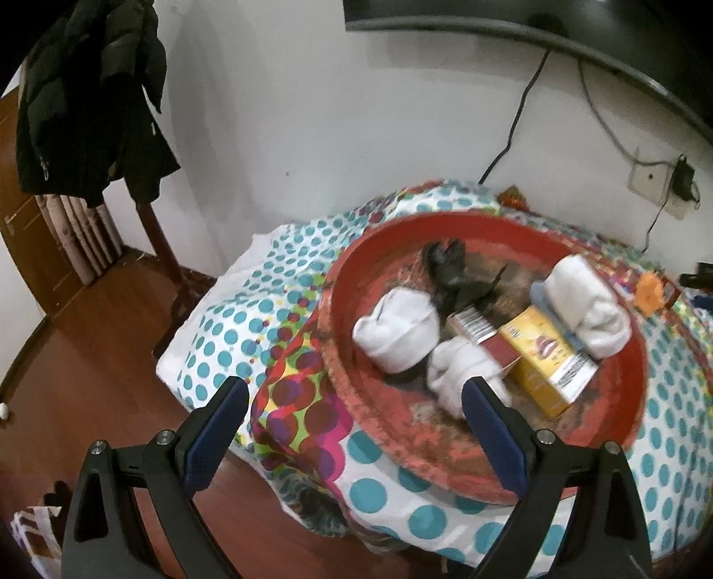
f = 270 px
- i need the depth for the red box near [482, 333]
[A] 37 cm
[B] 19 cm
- [B]
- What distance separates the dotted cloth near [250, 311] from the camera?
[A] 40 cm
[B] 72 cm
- [A]
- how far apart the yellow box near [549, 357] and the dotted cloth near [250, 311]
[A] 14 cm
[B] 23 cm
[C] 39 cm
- [C]
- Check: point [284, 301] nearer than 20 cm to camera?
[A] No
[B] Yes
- [A]
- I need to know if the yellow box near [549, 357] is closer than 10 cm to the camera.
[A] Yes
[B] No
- [B]
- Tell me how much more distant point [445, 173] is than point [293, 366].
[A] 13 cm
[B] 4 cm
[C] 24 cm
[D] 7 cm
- [C]
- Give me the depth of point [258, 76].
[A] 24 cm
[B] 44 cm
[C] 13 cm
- [B]
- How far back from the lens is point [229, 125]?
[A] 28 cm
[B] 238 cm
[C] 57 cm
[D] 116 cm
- [C]
